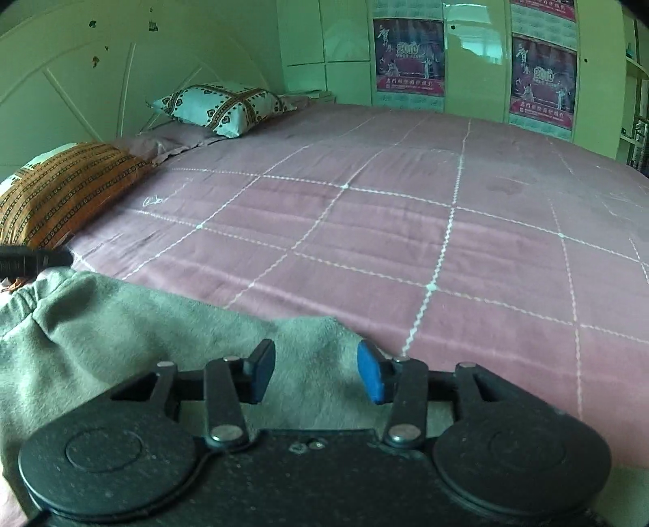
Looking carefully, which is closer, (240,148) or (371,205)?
(371,205)

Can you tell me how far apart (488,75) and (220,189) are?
153.8 centimetres

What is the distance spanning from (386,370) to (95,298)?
0.907 ft

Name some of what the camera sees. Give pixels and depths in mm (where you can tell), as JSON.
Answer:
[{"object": "soft grey fleece pants", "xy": [121, 323]}, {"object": "pink checked bedspread", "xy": [406, 228], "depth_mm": 319}]

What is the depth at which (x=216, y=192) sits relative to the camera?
44.2cm

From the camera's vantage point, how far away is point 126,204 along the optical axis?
0.473 metres

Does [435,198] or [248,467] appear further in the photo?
[435,198]

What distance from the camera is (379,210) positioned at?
0.353 meters

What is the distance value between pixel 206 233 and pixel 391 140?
45.2 centimetres

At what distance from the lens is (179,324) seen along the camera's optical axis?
0.716 feet

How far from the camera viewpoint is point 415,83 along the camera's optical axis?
134.9 cm

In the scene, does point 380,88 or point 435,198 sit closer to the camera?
point 435,198

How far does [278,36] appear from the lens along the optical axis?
1.413 meters

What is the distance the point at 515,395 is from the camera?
6.7cm

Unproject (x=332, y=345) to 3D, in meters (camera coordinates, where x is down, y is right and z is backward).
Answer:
(0.045, 0.008, -0.195)

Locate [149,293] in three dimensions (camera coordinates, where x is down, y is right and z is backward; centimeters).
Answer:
(1.5, -15.9, -25.0)

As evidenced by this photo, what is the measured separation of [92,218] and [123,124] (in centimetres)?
62.5

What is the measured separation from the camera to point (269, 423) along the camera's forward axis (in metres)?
0.155
